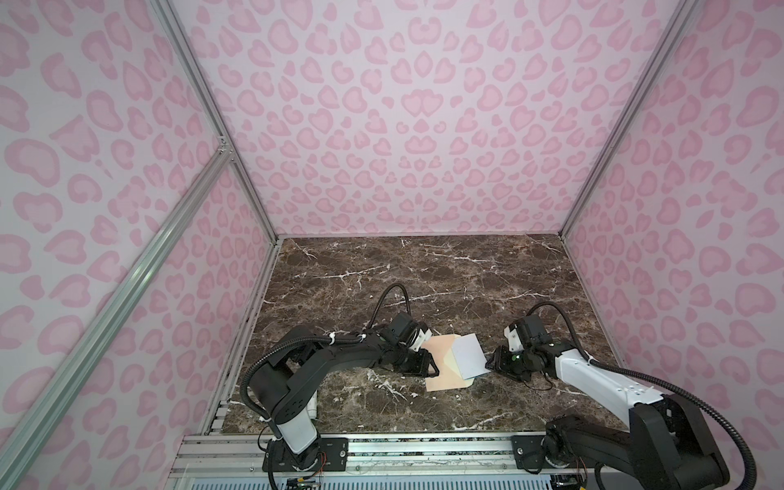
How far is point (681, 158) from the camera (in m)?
0.758
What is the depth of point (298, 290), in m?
1.070
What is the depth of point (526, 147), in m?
0.992
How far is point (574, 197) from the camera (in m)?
1.138
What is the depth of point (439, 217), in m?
1.212
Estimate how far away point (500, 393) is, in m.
0.844
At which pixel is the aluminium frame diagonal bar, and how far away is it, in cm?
(186, 205), 75.6 cm
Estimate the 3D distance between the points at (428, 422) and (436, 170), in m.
0.777
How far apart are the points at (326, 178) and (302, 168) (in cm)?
8.3
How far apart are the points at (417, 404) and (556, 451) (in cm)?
33.7
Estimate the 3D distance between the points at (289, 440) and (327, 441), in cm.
19.9
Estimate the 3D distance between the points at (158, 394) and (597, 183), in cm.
140.6
